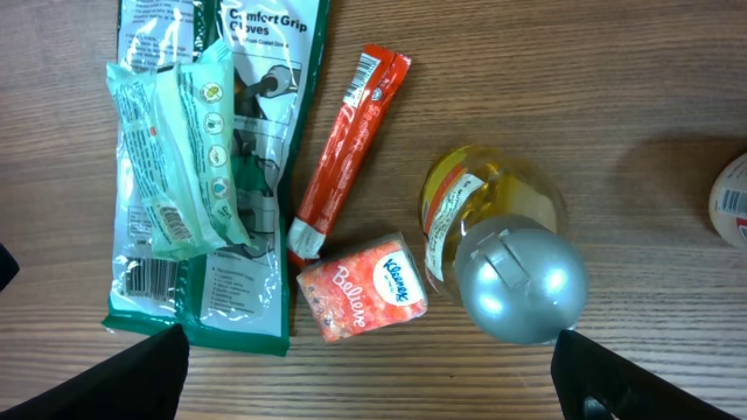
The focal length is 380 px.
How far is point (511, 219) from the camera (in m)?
0.106
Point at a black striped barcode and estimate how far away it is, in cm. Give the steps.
Location: (369, 62)
Endpoints: (347, 102), (371, 56)
Apparent size = sqrt((371 - 347)^2 + (102 - 56)^2) = 52 px
Physical size ≈ 3.2 cm
Depth = focal length * physical size / apparent size = 380 * 3.2 / 52 = 23.4 cm
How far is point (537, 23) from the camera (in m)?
0.228
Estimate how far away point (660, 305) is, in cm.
25.2
